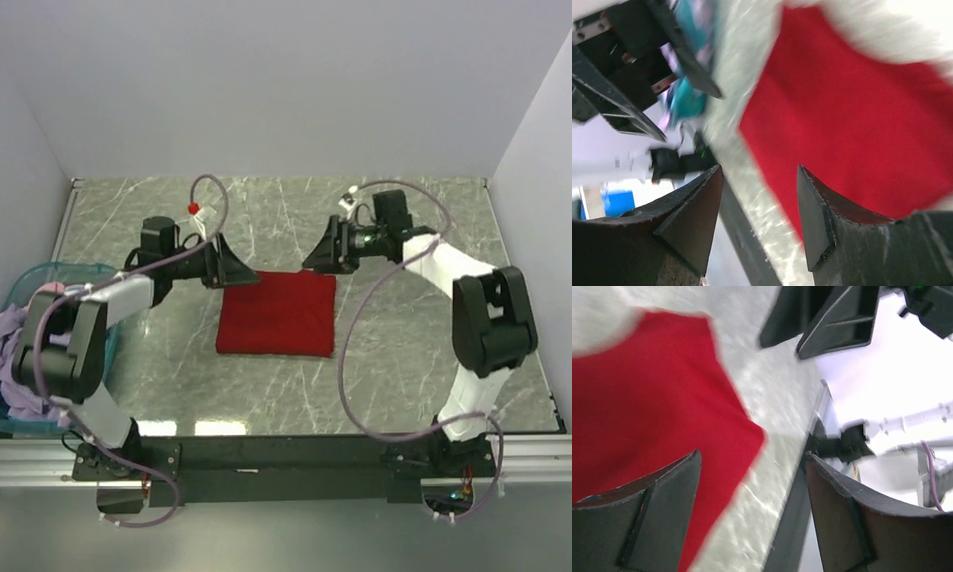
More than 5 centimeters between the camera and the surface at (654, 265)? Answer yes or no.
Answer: yes
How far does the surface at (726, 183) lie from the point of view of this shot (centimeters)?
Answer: 55 centimeters
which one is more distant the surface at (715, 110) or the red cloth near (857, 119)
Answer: the surface at (715, 110)
